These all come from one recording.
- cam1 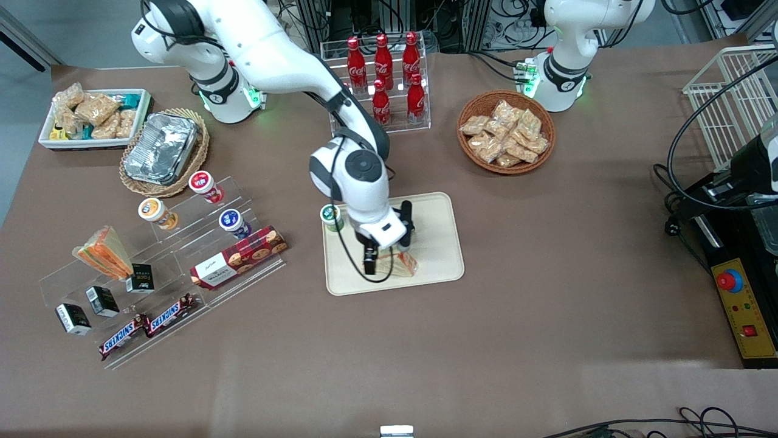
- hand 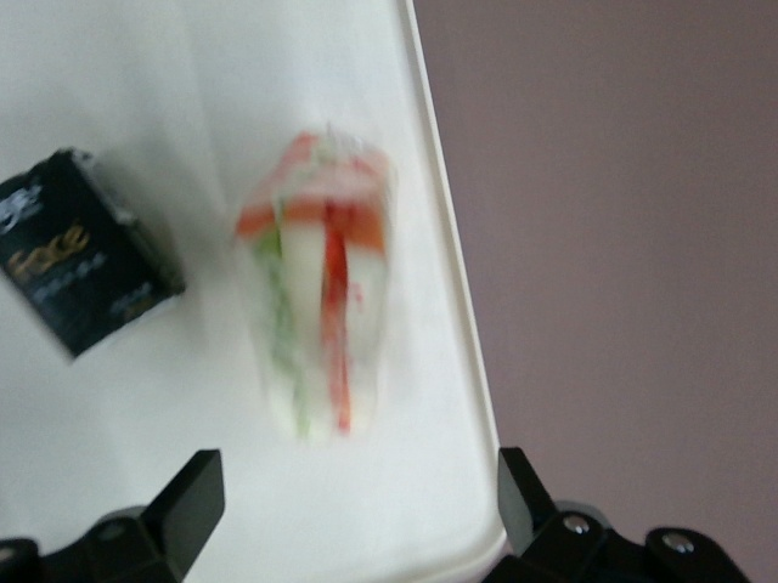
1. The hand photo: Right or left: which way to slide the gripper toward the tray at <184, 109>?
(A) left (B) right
(A) left
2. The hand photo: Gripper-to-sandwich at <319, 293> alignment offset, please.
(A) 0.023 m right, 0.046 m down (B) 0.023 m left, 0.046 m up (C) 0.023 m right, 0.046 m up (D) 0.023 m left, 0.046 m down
(B) 0.023 m left, 0.046 m up
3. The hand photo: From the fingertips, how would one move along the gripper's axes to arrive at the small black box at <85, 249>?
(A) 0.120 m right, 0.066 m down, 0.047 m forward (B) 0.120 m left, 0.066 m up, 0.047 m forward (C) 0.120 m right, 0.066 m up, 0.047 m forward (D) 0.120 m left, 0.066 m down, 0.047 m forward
(B) 0.120 m left, 0.066 m up, 0.047 m forward
